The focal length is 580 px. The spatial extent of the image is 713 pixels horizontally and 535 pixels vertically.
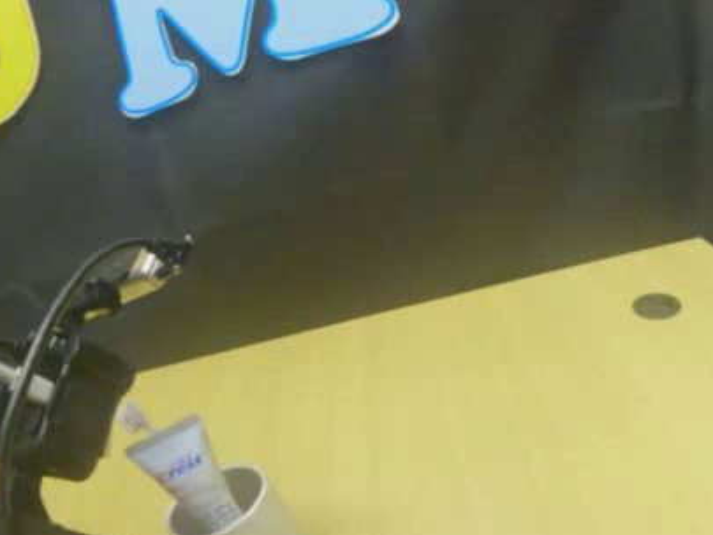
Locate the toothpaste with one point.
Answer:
[183, 463]

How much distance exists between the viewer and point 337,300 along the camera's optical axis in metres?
0.714

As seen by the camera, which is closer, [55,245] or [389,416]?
[389,416]

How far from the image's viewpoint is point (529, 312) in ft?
1.962

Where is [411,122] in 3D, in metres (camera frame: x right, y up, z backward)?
(0.057, 0.187, -0.621)

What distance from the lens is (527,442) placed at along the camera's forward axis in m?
0.411

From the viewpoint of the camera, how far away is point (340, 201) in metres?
0.668

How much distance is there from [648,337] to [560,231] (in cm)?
20.7

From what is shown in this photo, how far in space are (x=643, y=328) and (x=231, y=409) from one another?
44.9 centimetres

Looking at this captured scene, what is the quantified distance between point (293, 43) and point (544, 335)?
0.461 meters

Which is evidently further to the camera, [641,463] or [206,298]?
[206,298]

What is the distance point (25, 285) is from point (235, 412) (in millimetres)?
436

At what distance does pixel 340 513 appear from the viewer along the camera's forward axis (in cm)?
40.4

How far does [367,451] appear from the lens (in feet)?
1.536

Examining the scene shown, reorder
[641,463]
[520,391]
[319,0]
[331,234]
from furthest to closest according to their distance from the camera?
[331,234]
[319,0]
[520,391]
[641,463]

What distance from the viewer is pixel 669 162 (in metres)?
0.593

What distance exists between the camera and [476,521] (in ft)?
1.147

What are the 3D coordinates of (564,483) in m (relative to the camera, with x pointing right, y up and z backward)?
(0.146, -0.174, -0.357)
